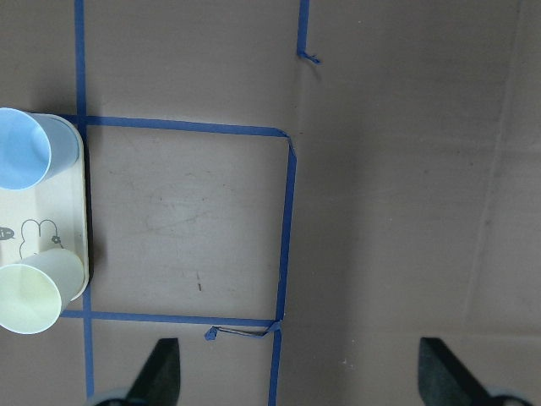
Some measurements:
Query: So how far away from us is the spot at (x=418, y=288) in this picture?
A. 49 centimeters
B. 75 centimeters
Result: A
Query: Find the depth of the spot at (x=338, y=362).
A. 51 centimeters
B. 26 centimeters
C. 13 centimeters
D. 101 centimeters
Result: A
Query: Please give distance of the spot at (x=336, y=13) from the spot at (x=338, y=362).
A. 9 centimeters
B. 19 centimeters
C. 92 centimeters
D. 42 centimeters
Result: D
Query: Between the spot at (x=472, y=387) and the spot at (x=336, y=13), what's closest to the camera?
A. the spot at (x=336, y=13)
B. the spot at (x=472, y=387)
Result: B
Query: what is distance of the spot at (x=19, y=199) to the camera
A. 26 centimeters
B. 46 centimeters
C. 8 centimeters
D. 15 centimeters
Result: B
